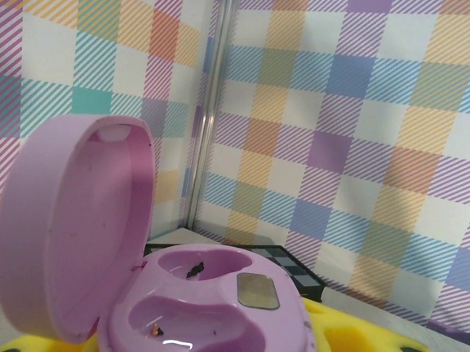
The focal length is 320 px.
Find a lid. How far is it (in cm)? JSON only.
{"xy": [74, 211], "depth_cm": 6.6}
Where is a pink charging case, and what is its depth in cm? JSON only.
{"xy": [74, 276], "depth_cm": 6.8}
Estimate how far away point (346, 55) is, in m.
0.722
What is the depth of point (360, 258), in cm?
76.7
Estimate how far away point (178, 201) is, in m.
0.932
